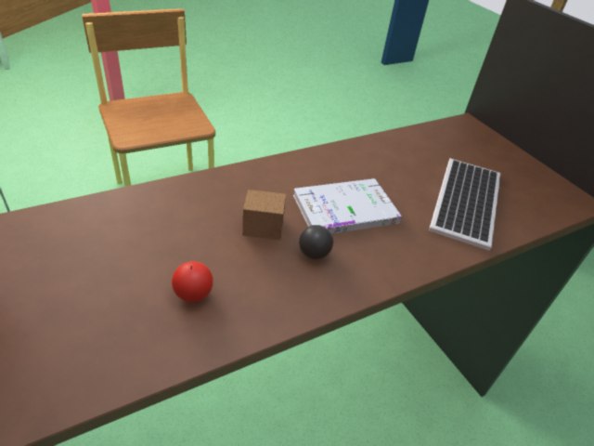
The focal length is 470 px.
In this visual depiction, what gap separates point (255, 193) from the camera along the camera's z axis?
93.5 cm

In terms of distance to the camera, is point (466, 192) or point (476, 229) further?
point (466, 192)

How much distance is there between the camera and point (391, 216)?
3.288 feet

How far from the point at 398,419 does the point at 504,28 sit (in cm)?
128.7

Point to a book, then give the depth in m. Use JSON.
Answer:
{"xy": [346, 205], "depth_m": 1.016}

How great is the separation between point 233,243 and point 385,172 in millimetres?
453

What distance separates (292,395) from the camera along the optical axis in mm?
1663

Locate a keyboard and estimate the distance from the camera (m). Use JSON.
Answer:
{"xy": [467, 204], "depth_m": 1.071}

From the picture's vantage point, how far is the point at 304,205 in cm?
100.2

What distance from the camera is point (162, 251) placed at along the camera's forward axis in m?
0.891

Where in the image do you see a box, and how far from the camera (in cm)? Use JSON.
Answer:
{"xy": [264, 215], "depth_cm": 90.3}

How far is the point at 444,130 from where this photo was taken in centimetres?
135.1

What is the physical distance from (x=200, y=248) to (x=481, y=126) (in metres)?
0.942

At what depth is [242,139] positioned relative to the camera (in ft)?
9.447

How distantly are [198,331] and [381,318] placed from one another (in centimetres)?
131.9

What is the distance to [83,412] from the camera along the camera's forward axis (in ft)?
2.133

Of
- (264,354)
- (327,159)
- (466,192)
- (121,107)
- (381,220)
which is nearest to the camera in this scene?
(264,354)

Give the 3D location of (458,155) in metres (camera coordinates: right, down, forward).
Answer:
(0.433, -0.181, 1.255)

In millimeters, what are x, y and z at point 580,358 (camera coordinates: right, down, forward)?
(1158, 552, 1905)

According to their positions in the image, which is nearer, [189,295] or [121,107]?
[189,295]

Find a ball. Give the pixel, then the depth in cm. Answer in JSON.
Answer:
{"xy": [316, 242], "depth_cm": 86.9}
